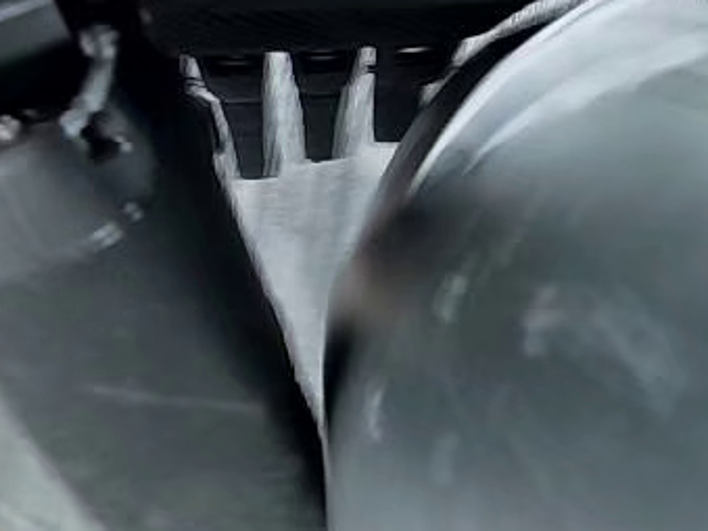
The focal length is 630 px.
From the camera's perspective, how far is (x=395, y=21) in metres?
0.071

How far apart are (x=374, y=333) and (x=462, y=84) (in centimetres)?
3.7

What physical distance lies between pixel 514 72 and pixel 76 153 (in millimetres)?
52

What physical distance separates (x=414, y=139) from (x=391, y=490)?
0.047m

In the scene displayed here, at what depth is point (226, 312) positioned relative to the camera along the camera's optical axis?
70 mm

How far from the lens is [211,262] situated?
6.6cm

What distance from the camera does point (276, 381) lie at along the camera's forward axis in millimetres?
79

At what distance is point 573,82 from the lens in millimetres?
70

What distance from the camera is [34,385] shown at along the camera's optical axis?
0.064 metres

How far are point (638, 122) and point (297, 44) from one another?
0.122 ft

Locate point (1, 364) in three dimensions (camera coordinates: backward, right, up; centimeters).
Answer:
(-6.2, -3.7, -1.0)

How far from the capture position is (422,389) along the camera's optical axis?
68mm

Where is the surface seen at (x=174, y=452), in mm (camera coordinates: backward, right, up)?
(-78, -23, -23)

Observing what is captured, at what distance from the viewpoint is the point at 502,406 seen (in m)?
0.060

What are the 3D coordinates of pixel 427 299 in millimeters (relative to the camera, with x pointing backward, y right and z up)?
(-69, 7, -4)

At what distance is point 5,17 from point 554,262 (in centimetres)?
5.3

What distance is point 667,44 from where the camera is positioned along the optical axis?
6.7 centimetres
